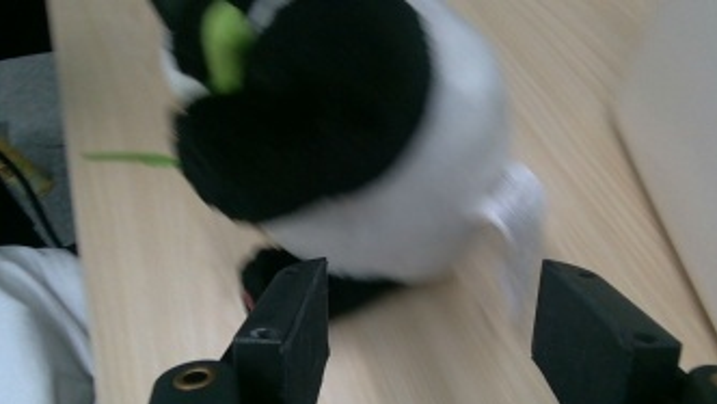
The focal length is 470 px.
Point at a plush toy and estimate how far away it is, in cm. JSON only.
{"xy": [344, 117], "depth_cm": 14.3}
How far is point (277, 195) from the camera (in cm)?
14.4
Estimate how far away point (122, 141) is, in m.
0.324
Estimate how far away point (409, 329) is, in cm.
24.5
